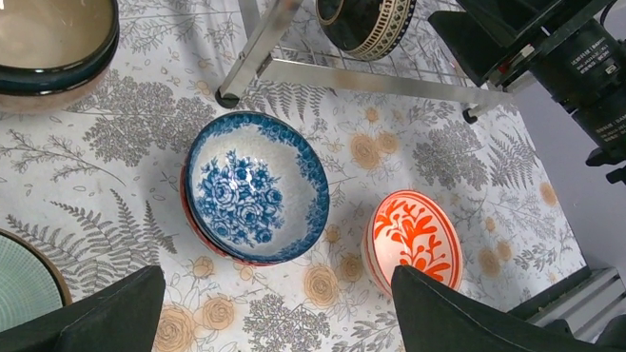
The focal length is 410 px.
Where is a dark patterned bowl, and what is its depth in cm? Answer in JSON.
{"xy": [363, 12], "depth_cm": 37.2}
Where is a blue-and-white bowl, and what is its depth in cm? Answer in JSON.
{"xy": [258, 188], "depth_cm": 35.6}
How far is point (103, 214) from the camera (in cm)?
31.5
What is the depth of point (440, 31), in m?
0.398
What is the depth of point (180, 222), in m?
0.342
